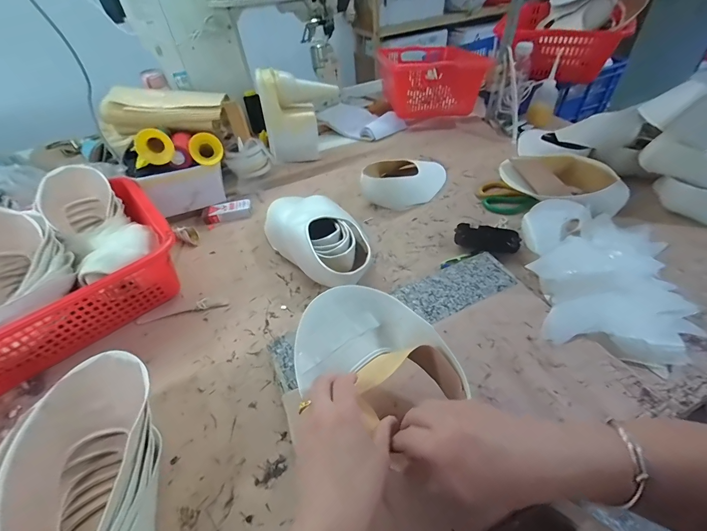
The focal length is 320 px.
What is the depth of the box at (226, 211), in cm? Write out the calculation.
Endpoints: (202, 217), (251, 207)
True size ≈ 11.5 cm
Size in the image = sqrt((251 - 202)^2 + (217 - 207)^2) = 50 px
Distance from the camera = focal length * true size / size in the image = 320 * 11.5 / 50 = 73.6 cm
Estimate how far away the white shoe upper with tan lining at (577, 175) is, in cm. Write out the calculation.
Endpoints: (500, 163), (630, 197)
True size ≈ 26.7 cm
Size in the image = sqrt((630 - 500)^2 + (197 - 163)^2) = 134 px
Distance from the camera = focal length * true size / size in the image = 320 * 26.7 / 134 = 63.8 cm
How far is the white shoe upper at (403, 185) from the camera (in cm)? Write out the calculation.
Endpoints: (360, 183), (445, 183)
True size ≈ 19.5 cm
Size in the image = 445 - 360 = 85 px
Distance from the camera = focal length * true size / size in the image = 320 * 19.5 / 85 = 73.4 cm
